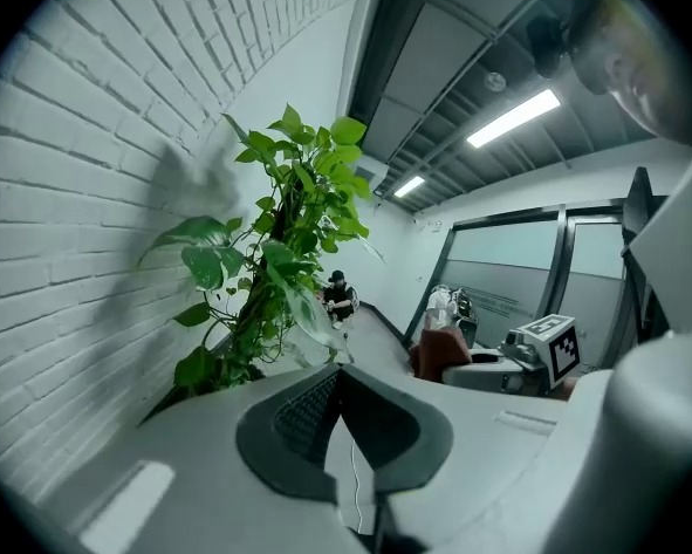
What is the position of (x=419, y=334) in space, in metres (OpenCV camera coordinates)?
(1.379, 1.067, 3.080)

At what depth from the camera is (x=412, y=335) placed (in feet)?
10.621

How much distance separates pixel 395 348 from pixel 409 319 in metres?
0.682

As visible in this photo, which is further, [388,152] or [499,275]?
[388,152]

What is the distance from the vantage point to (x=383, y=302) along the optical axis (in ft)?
15.381

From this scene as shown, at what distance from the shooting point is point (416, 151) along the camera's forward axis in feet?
8.630

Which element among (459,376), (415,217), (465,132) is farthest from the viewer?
(415,217)

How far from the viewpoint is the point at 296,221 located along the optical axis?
0.636 meters

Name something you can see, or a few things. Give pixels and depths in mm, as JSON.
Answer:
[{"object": "plant", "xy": [276, 275], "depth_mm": 358}]

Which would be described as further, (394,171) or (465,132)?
(394,171)

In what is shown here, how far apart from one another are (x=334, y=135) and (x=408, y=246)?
4.376 meters

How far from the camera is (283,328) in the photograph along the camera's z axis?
0.708 metres

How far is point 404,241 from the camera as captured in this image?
484.8 cm

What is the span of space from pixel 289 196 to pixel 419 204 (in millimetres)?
4684

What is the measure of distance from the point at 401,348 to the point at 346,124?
342.7 centimetres

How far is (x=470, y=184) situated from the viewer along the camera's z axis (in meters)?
2.745

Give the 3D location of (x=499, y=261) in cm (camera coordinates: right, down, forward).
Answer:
(207.4, -21.2, 196.9)

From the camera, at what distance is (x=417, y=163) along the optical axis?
2811mm
